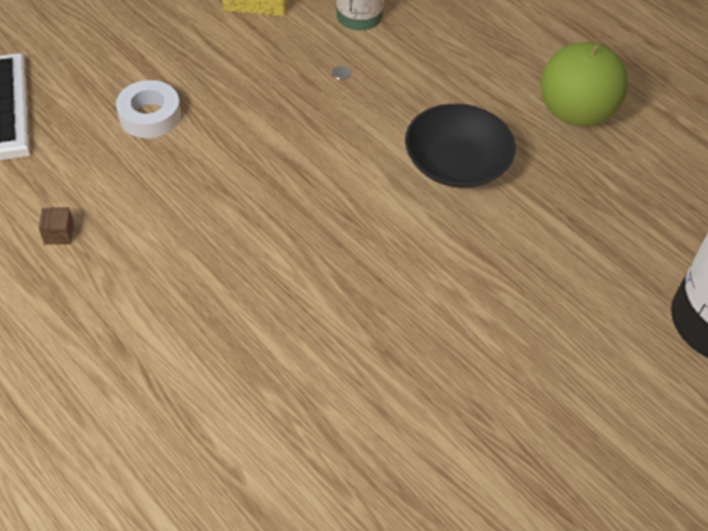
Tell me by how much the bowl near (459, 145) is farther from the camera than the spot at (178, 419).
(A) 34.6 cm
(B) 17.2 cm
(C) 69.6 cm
(B) 17.2 cm
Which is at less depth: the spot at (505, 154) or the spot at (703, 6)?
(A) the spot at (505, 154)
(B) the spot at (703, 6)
(A) the spot at (505, 154)
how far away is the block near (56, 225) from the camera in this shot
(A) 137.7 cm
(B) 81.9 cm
(B) 81.9 cm
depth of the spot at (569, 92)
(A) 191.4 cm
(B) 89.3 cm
(B) 89.3 cm
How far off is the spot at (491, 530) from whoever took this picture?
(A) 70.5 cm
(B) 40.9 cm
(A) 70.5 cm
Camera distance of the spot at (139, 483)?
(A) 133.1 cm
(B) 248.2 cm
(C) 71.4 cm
(C) 71.4 cm
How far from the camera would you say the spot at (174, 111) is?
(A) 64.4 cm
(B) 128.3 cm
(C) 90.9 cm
(C) 90.9 cm
